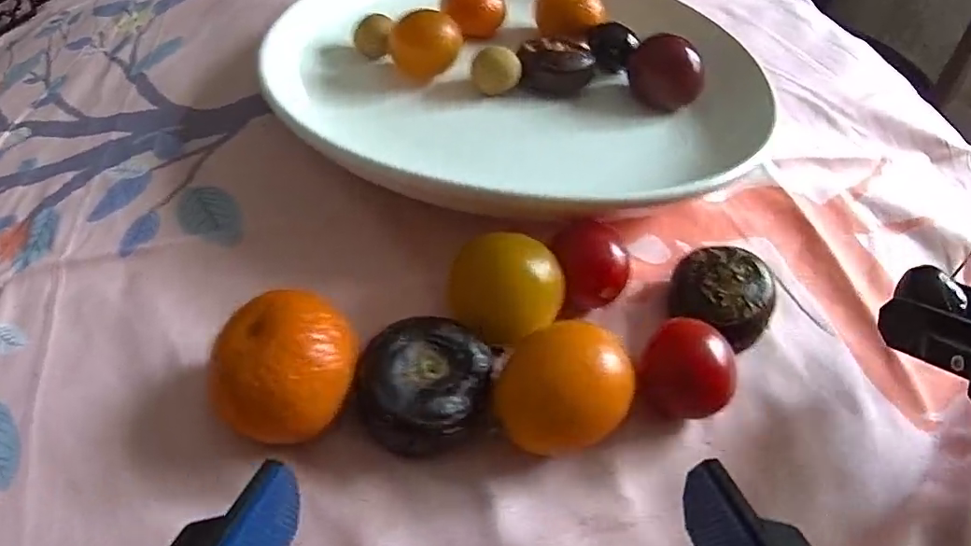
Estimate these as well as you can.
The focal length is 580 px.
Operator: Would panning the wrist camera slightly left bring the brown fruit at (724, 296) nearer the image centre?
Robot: No.
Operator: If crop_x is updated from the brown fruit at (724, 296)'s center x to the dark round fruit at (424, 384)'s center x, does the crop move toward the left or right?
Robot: Left.
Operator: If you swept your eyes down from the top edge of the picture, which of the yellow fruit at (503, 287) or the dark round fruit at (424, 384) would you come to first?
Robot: The yellow fruit.
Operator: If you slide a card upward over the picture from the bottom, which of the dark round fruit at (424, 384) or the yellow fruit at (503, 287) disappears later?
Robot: The yellow fruit.
